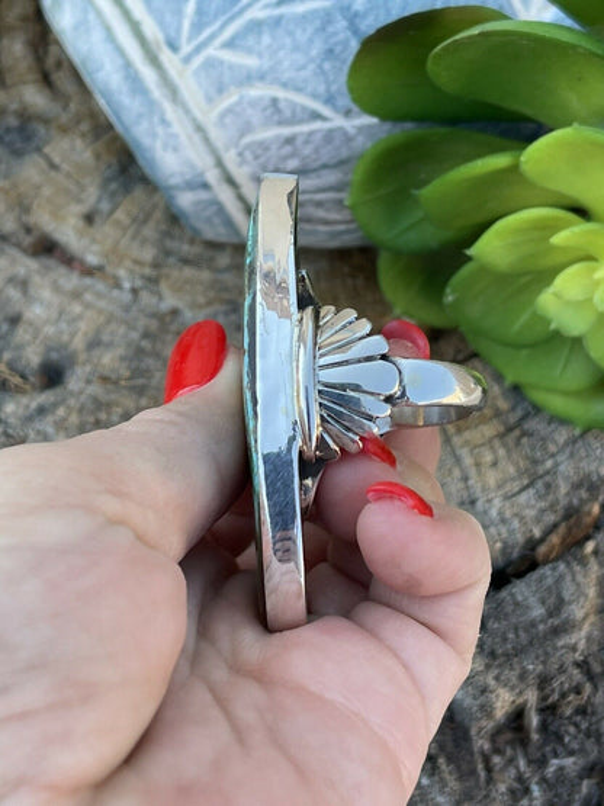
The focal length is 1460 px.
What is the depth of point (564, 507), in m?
0.277
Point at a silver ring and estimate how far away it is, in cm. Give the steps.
Location: (318, 392)
Edges: (296, 179), (301, 623)
Apparent size = sqrt((301 - 296)**2 + (623 - 179)**2) = 444 px
Actual size ~ 6.7 cm
Distance = focal length * actual size / apparent size = 1460 * 6.7 / 444 = 22.0 cm
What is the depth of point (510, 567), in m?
0.278
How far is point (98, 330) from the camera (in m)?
0.300
